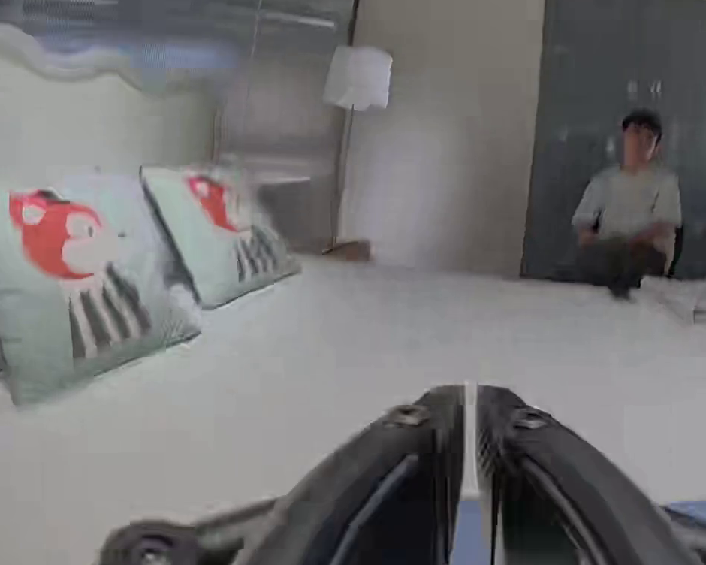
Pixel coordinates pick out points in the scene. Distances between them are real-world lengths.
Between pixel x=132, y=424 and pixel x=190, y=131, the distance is 4.0 feet.
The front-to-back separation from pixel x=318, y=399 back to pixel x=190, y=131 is 2.7 feet.
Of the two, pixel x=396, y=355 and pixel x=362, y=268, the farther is pixel x=362, y=268.
